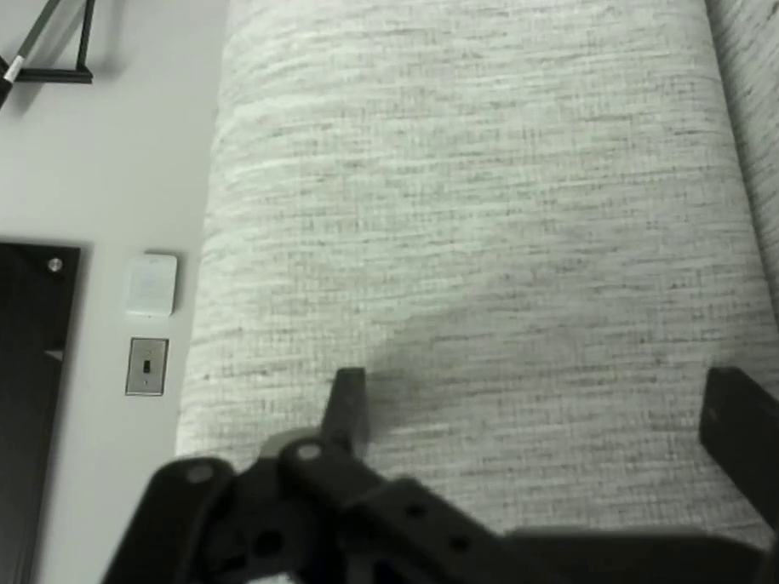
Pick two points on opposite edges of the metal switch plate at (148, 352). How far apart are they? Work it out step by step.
True size ≈ 11.2 cm
Opposite edges: (144, 395), (149, 339)
Size in the image = √((149 − 144)² + (395 − 339)²) = 56 px
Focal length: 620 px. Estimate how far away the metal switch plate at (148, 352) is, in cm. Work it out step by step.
Depth = focal length × true size / size in the image = 620 × 11.2 / 56 = 124.0 cm
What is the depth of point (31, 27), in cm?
138.1
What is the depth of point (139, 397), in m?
1.228
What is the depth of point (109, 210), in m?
1.317
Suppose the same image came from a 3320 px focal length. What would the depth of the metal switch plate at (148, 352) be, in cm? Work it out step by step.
Depth = focal length × true size / size in the image = 3320 × 11.2 / 56 = 664.0 cm
